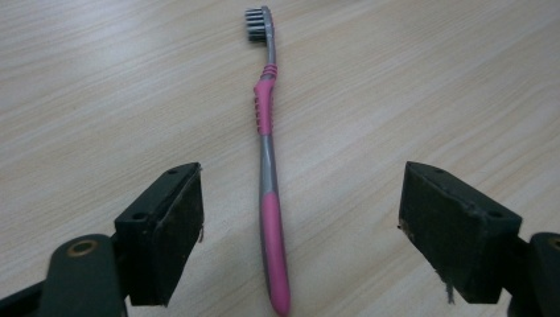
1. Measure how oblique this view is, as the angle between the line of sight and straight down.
28°.
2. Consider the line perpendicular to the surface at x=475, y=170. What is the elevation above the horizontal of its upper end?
90°.
